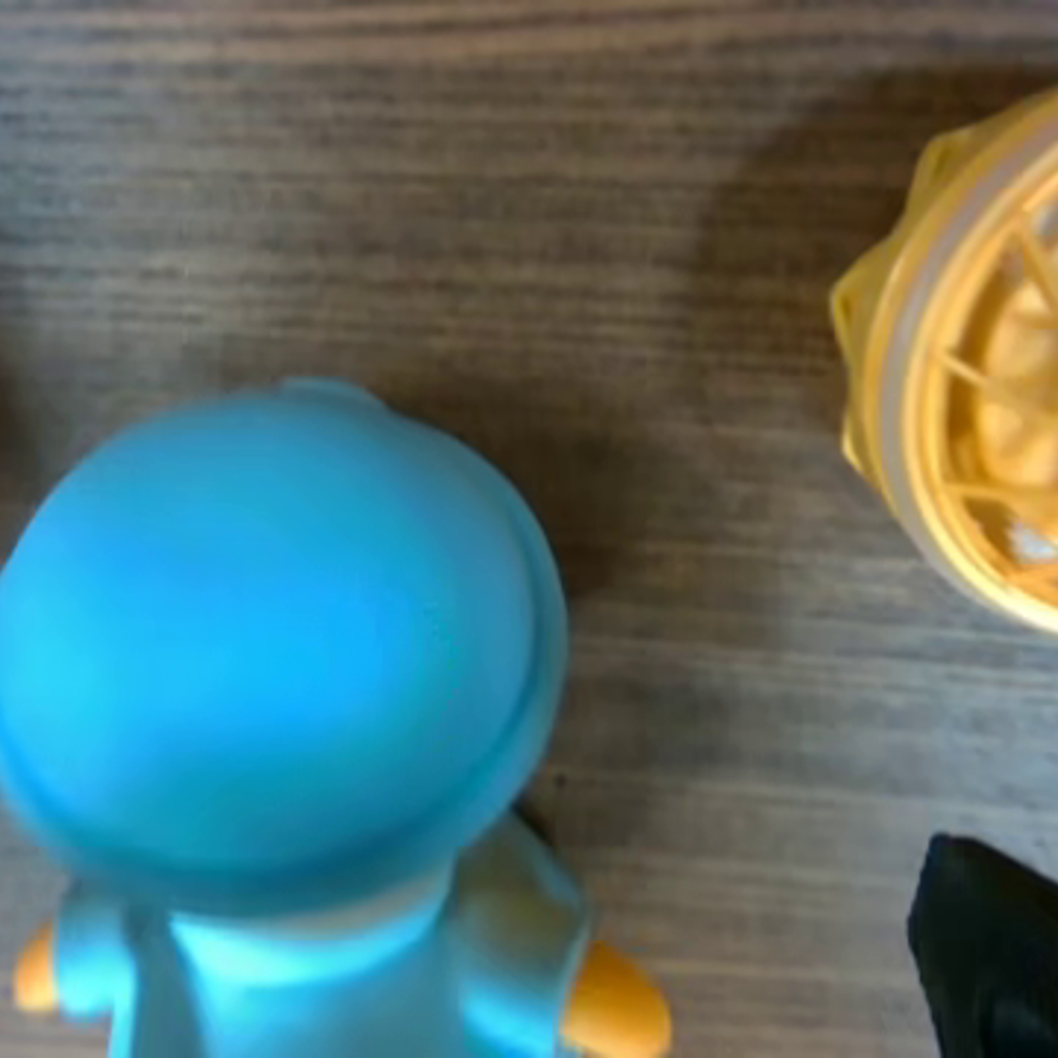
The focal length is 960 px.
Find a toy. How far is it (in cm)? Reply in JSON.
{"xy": [271, 645], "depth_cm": 7.1}
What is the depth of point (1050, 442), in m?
0.082
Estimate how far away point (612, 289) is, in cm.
10.4
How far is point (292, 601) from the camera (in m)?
0.072
